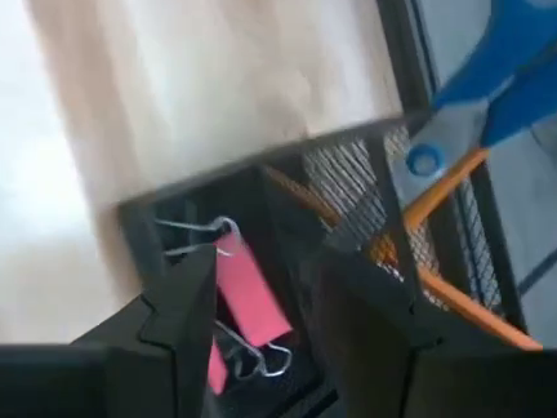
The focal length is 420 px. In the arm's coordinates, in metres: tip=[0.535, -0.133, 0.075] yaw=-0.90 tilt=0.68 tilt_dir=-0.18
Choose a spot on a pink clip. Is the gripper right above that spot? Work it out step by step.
Pink clip: pixel (246, 292)
Going straight down, the gripper lands at: (161, 244)
Offset right in the picture ≈ 0.036 m
Offset up in the picture ≈ -0.021 m
Picture right, in the arm's axes = (cos(yaw), sin(yaw)) = (cos(-0.90), sin(-0.90)) = (0.622, -0.783)
Picture up, in the arm's axes = (-sin(yaw), cos(yaw)) = (0.783, 0.622)
Move = offset right · picture right + offset up · picture up = 0.036 · (0.622, -0.783) + (-0.021) · (0.783, 0.622) = (0.006, -0.041) m
Target = tip + move = (0.535, -0.133) + (0.006, -0.041) = (0.541, -0.174) m
Length of the move = √(0.006² + (-0.041)²) = 0.041 m
Lined up (within 0.02 m)? 0.041 ≥ 0.02, so no
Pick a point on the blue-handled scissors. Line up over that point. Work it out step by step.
Blue-handled scissors: pixel (533, 49)
Going straight down, the gripper lands at: (161, 244)
Offset right in the picture ≈ 0.067 m
Offset up in the picture ≈ 0.058 m
Picture right, in the arm's axes = (cos(yaw), sin(yaw)) = (cos(-0.90), sin(-0.90)) = (0.622, -0.783)
Picture up, in the arm's axes = (-sin(yaw), cos(yaw)) = (0.783, 0.622)
Move = offset right · picture right + offset up · picture up = 0.067 · (0.622, -0.783) + 0.058 · (0.783, 0.622) = (0.087, -0.016) m
Target = tip + move = (0.535, -0.133) + (0.087, -0.016) = (0.622, -0.149) m
Length of the move = √(0.087² + (-0.016)²) = 0.088 m
Lined up before the move (within 0.02 m)? 0.088 ≥ 0.02, so no
